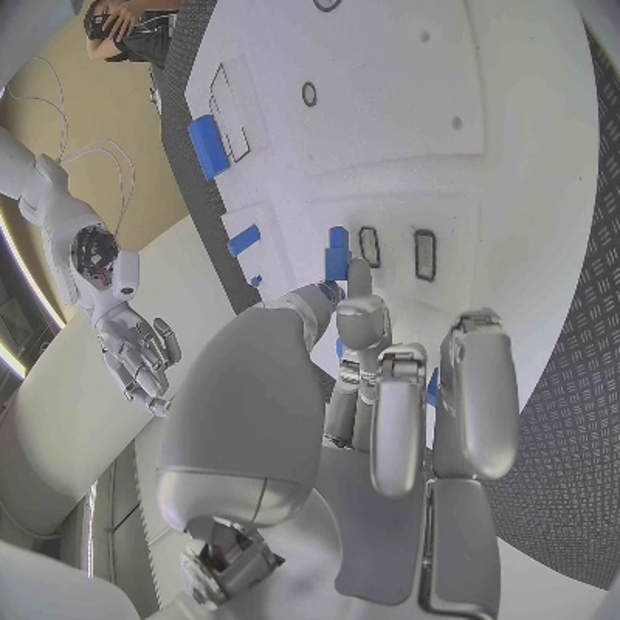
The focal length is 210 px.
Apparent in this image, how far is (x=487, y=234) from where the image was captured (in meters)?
0.076

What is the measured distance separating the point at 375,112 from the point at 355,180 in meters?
0.036

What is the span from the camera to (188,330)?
43.96 inches

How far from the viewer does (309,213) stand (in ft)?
0.530

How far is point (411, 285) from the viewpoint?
11.9cm

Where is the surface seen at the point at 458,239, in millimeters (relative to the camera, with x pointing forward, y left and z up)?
(87, -73, 29)

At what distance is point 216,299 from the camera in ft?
4.027

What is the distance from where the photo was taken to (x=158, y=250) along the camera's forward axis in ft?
3.295

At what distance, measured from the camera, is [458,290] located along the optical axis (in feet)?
0.320

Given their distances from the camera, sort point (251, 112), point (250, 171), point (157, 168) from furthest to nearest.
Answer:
1. point (157, 168)
2. point (250, 171)
3. point (251, 112)

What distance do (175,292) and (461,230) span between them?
4.274ft

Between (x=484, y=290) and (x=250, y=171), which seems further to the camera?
(x=250, y=171)

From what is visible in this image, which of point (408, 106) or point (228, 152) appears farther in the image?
point (228, 152)

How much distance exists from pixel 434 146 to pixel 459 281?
56 millimetres

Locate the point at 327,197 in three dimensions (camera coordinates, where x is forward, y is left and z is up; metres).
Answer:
(0.141, -0.012, 0.064)

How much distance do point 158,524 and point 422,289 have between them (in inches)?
46.18

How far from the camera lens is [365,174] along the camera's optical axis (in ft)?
0.365

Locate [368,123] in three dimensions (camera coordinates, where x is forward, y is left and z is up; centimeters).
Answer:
(9.4, -3.0, 8.0)

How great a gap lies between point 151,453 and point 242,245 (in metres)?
1.238

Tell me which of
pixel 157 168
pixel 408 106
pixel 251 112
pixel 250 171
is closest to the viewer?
pixel 408 106

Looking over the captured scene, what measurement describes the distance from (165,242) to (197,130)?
1.101m

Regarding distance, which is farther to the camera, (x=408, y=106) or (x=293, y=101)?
(x=293, y=101)

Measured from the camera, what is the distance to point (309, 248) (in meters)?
0.181
